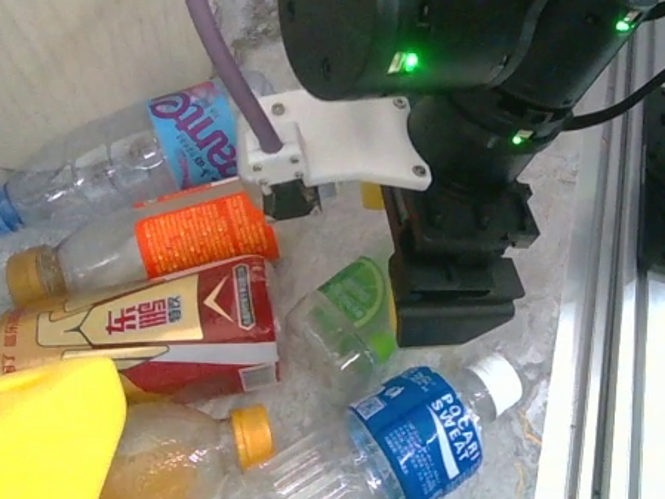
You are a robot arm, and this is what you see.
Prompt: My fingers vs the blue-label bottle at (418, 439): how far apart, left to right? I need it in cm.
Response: right 0.5 cm

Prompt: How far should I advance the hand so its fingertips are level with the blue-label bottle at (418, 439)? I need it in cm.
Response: 12.6 cm

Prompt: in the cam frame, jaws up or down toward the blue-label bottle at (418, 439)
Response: down

